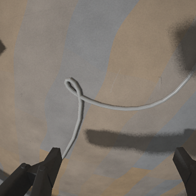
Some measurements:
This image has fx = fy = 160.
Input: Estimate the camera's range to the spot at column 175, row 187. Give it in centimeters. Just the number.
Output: 23.8
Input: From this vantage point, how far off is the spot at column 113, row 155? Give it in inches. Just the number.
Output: 7.2
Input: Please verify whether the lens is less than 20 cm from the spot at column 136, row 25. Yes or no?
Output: yes
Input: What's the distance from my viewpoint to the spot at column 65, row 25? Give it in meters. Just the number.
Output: 0.104
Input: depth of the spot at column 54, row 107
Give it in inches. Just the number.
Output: 5.8
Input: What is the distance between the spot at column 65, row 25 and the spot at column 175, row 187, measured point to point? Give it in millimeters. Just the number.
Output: 313
